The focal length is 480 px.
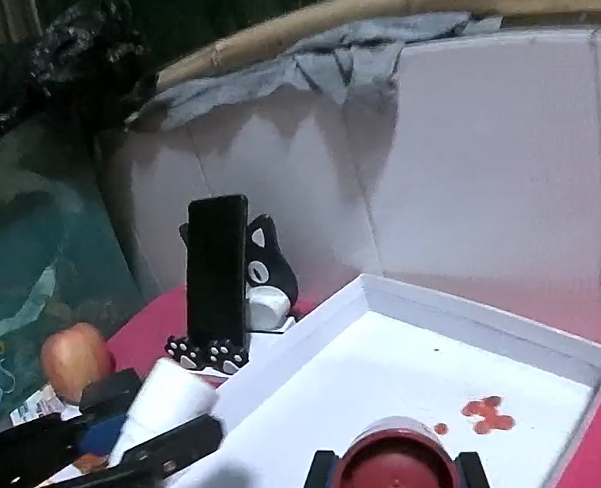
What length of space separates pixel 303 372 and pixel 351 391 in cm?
5.6

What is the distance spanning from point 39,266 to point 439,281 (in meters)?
0.452

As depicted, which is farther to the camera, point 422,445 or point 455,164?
point 455,164

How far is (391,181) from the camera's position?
1.260 ft

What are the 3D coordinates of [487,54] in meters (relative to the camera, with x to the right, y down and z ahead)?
(0.117, -0.134, 0.289)

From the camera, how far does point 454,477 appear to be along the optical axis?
0.089 meters

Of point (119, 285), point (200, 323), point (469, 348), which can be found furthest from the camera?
point (119, 285)

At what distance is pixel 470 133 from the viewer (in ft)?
1.061

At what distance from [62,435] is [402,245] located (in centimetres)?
30.5

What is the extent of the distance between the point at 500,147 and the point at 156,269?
51.4 cm

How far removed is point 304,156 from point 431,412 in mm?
245

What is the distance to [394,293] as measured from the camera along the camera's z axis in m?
0.425

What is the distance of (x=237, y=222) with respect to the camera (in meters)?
0.442

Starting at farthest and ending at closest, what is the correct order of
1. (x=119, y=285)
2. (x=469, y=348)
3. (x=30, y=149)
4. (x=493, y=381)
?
(x=119, y=285) → (x=30, y=149) → (x=469, y=348) → (x=493, y=381)

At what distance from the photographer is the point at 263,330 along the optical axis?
0.474 metres

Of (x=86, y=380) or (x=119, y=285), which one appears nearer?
(x=86, y=380)

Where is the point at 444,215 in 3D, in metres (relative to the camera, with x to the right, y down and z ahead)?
(0.113, -0.024, 0.368)

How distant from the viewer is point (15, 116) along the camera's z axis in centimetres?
42.1

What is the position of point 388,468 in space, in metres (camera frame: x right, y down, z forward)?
(0.019, 0.050, 0.096)

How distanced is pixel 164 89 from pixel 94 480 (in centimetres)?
44.8

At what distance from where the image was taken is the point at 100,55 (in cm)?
46.6

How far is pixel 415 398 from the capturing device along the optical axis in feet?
1.132
